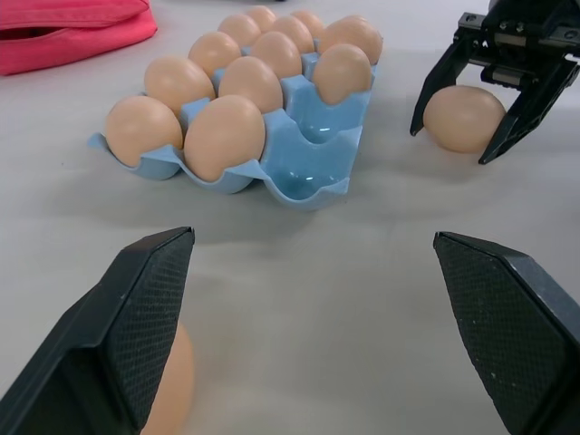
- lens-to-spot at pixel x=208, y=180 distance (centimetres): 17.7
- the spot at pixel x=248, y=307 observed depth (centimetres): 14.4
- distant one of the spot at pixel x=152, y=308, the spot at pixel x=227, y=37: spot at pixel x=227, y=37
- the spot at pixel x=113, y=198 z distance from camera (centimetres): 19.6
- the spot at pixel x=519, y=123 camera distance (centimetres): 20.1
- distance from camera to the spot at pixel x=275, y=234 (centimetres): 17.7
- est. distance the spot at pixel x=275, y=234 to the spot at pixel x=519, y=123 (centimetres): 15.4
